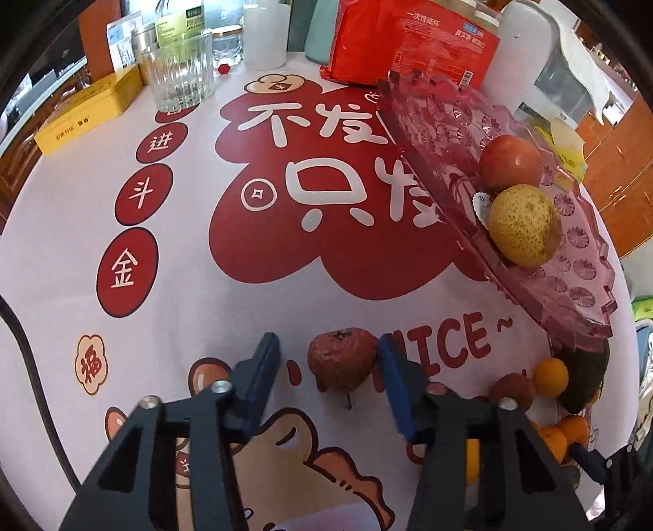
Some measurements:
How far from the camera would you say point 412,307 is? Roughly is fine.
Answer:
Roughly 6 inches from the viewpoint.
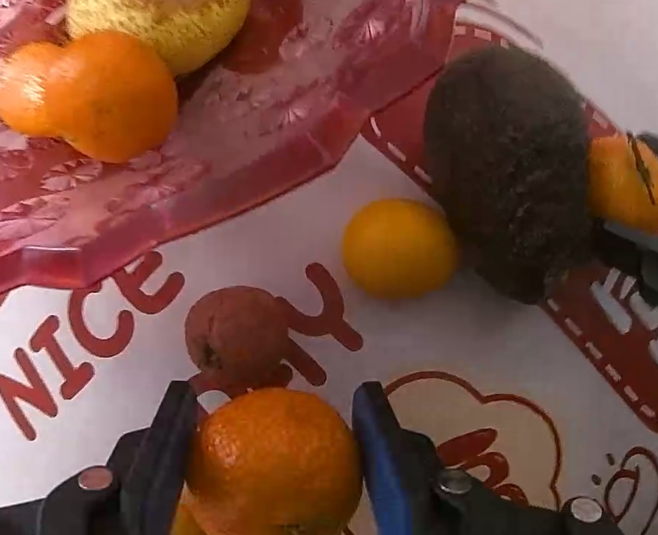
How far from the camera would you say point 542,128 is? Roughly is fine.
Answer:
Roughly 4 inches from the viewpoint.
